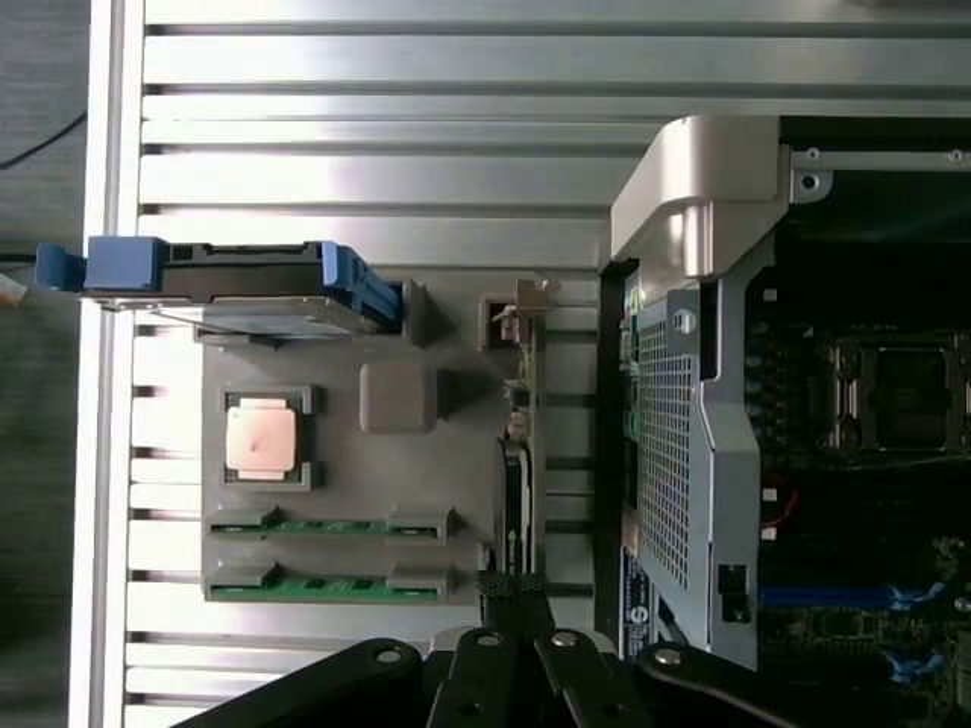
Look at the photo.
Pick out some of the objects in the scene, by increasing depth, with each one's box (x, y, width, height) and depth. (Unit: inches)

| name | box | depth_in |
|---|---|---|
| blue memory slot | [759, 587, 132, 23] | 13.6 |
| green RAM stick | [211, 576, 227, 28] | 14.0 |
| green RAM stick | [211, 520, 226, 20] | 14.1 |

